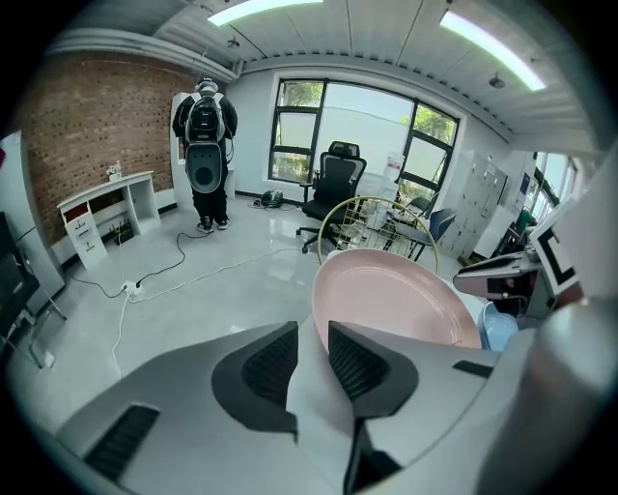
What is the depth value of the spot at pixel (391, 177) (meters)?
approx. 1.967 meters

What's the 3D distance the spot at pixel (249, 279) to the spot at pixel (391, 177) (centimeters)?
approx. 236.6 centimeters

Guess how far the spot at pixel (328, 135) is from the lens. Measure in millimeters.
approx. 2323 millimeters

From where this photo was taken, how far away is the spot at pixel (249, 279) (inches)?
approx. 41.6 inches

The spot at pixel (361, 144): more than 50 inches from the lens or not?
yes

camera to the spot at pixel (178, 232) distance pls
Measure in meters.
approx. 1.403 meters

